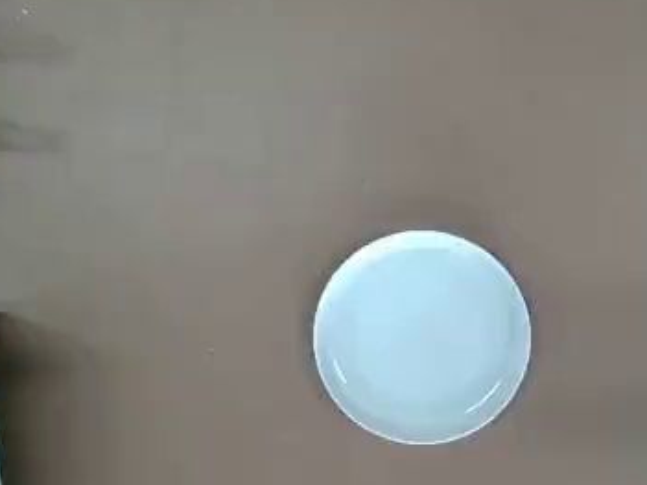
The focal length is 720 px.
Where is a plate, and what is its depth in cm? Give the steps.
Location: (423, 321)
Endpoints: (314, 337), (529, 337)
Apparent size = 529 − 314 = 215 px
Actual size ≈ 18.5 cm
Depth = focal length × actual size / apparent size = 720 × 18.5 / 215 = 62.0 cm
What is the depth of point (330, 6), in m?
0.576
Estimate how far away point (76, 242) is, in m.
0.616
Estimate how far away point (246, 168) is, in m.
0.603
